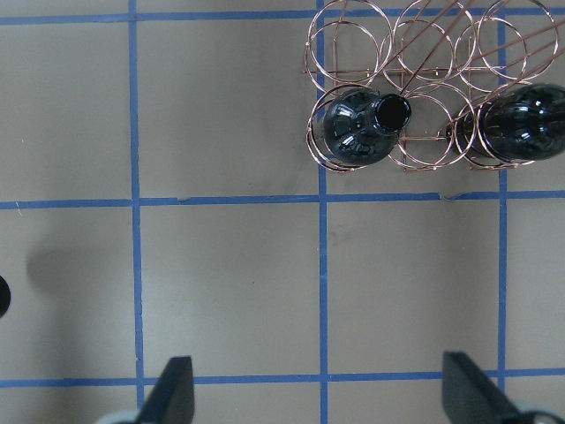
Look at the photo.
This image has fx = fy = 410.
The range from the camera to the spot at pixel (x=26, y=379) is 544 millimeters.
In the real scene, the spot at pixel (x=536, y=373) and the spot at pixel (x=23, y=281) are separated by 692 millimeters, point to point.
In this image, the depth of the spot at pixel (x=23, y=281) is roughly 539 millimeters.
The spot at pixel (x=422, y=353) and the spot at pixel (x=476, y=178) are 241 millimeters apart.
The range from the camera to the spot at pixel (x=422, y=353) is 544 millimeters.
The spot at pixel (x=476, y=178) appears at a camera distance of 537 millimeters.
